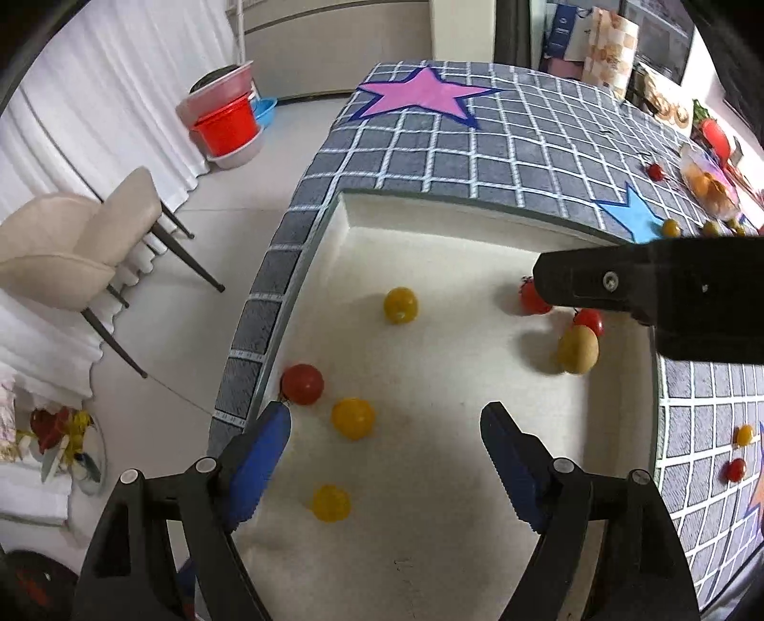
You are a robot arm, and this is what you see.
How wide does the hand have to open to take the yellow cherry tomato near (401, 307)? No need to be exact.
Answer: 19 mm
Width of the red tomato near (301, 382) please. No need to be exact.
Answer: 23 mm
the depth at the yellow cherry tomato near (401, 307)?
a. 328 mm
b. 158 mm
Answer: b
What's the distance to the glossy yellow tomato near (354, 417) from the camera position?
a. 293 mm
b. 62 mm
c. 636 mm
d. 135 mm
Answer: d
The glossy yellow tomato near (354, 417): how wide? No need to be exact.
Answer: 21 mm
How far away from the viewer does the red tomato near (301, 382) sit?
a. 143 mm
b. 81 mm
Answer: a
